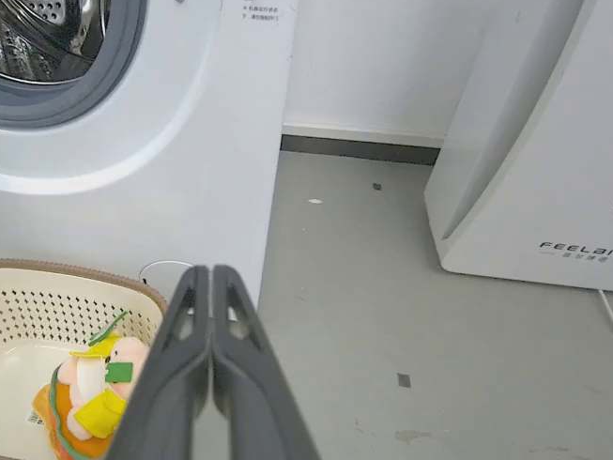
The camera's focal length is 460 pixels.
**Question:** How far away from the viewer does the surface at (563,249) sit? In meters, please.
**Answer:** 0.774

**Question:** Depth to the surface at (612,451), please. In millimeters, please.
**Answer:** 645

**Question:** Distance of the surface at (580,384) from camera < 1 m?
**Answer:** Yes.

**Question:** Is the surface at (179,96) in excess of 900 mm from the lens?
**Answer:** No.

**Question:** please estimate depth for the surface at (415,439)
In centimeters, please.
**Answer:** 61.2

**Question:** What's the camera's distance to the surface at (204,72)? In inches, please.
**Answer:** 16.5

